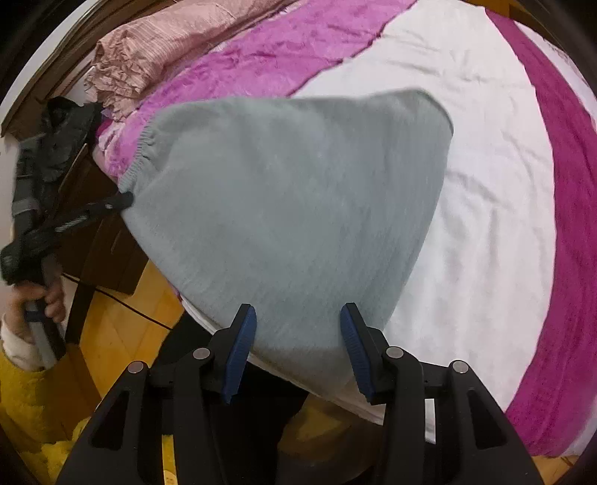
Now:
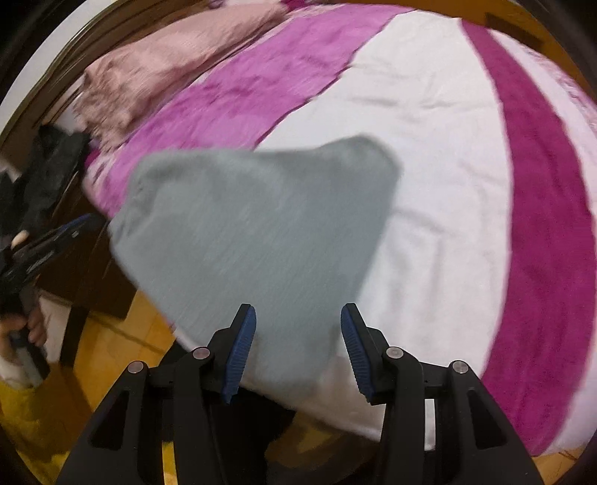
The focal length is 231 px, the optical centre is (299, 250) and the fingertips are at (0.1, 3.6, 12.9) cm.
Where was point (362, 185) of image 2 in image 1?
[416, 137]
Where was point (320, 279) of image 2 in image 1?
[367, 240]
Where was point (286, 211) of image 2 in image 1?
[327, 161]
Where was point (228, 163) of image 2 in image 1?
[258, 109]
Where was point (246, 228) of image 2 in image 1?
[279, 178]
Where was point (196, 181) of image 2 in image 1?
[220, 130]
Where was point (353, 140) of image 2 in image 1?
[403, 91]
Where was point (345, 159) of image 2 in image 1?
[395, 109]
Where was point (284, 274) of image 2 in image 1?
[324, 233]
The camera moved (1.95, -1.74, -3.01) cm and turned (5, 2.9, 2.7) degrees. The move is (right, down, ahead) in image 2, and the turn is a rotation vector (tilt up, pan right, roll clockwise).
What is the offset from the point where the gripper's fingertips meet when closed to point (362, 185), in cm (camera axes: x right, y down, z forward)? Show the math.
Same point in image 1: (416, 137)
Lens distortion: too large to triangulate
Depth by eye ≈ 18.1 cm
Right of the camera ≈ 5.2 cm
Down from the camera ≈ -5.4 cm
Offset = (right, down, depth) − fingertips = (5.2, -5.4, 18.1) − (0.1, 3.6, 12.9) = (5.1, -9.0, 5.2) cm
Between the fingers? no
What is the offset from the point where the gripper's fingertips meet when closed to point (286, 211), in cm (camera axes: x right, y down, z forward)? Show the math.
Same point in image 1: (327, 161)
Lens distortion: too large to triangulate
Depth by eye ≈ 19.6 cm
Right of the camera = (x − centre x) × depth ÷ focal length = (286 − 299) × 19.6 ÷ 231 = -1.1 cm
Down from the camera = (y − centre y) × depth ÷ focal length = (211 − 250) × 19.6 ÷ 231 = -3.3 cm
Offset = (right, down, depth) − fingertips = (-1.1, -3.3, 19.6) − (0.1, 3.6, 12.9) = (-1.2, -6.9, 6.7) cm
Between the fingers? no
